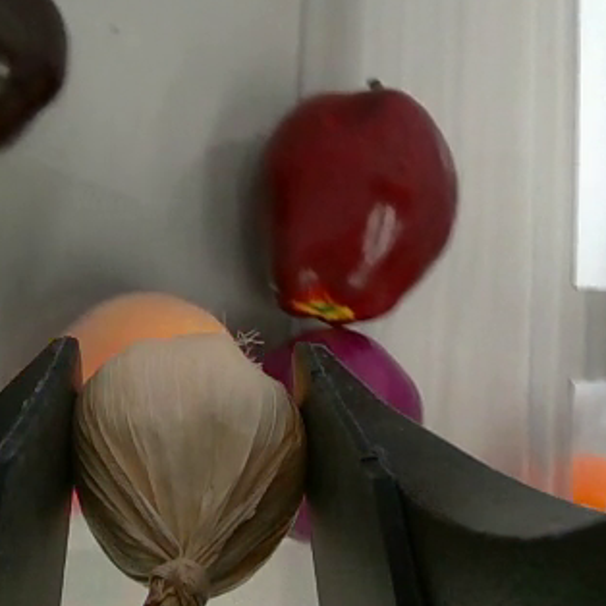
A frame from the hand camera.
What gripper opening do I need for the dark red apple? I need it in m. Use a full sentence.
In reality, the dark red apple is 0.071 metres wide.
